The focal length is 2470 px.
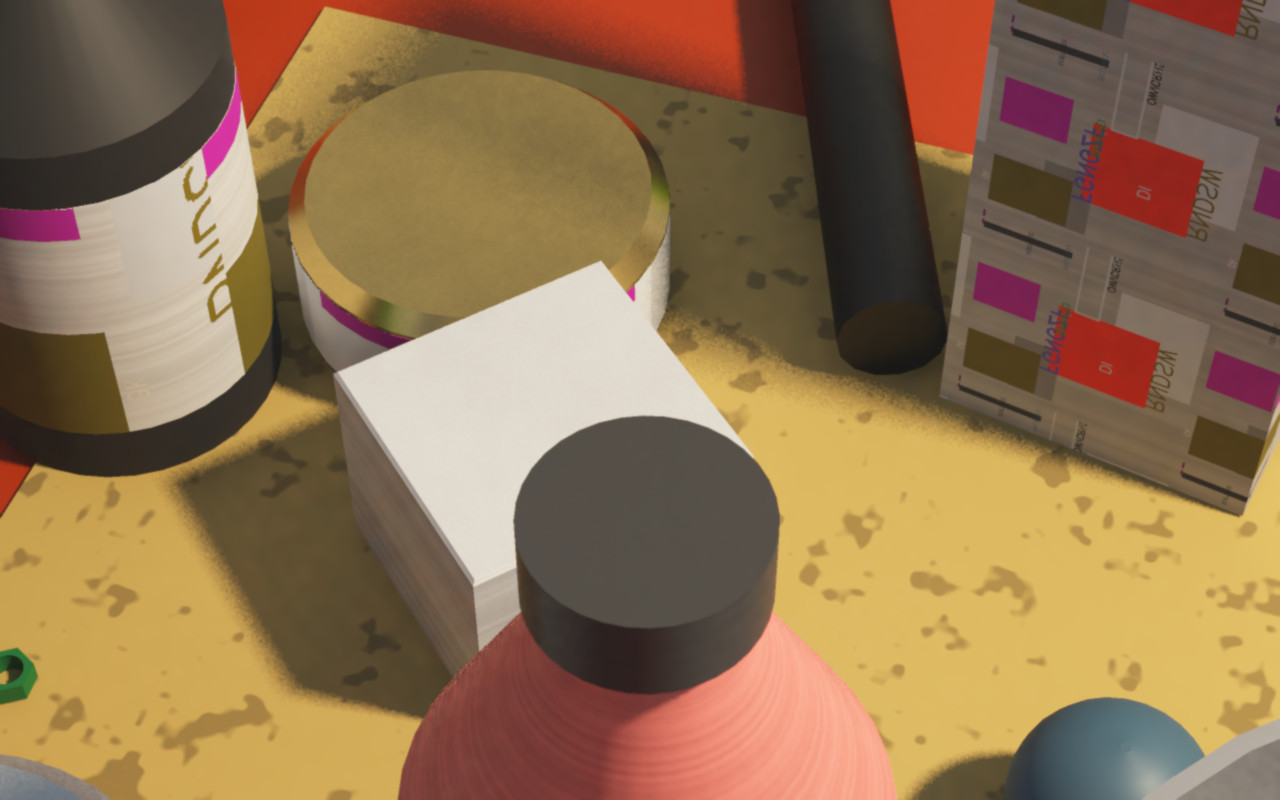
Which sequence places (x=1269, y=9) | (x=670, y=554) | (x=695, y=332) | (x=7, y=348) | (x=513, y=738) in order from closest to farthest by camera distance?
(x=670, y=554) → (x=513, y=738) → (x=1269, y=9) → (x=7, y=348) → (x=695, y=332)

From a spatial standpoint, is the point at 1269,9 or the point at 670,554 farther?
the point at 1269,9

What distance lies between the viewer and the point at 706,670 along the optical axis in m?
0.276

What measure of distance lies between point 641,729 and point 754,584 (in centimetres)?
2.6

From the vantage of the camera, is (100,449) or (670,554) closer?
(670,554)

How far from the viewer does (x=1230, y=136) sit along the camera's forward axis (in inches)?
18.04

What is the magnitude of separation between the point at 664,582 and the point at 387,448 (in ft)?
0.700

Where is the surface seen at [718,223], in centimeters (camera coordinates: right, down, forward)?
(1.9, -4.2, 58.8)

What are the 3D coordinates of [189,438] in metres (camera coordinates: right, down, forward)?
(-0.098, 0.008, 0.536)

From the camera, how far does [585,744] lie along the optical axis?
0.945 ft

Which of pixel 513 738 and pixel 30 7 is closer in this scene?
pixel 513 738

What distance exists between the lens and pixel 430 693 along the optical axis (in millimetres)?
502

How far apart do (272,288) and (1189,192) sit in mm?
202

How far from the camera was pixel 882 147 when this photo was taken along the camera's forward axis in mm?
568

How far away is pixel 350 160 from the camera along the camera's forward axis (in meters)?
0.552

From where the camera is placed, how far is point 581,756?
11.37 inches

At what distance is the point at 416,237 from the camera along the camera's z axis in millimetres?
537

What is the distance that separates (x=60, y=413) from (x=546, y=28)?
0.179 m

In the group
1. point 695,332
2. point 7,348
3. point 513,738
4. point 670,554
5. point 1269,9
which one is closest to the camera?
point 670,554

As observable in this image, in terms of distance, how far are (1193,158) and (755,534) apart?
0.221 metres

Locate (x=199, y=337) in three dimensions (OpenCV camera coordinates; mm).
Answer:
(-92, -13, 517)

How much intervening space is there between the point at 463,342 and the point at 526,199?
60 millimetres

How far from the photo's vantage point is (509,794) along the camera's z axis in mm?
297
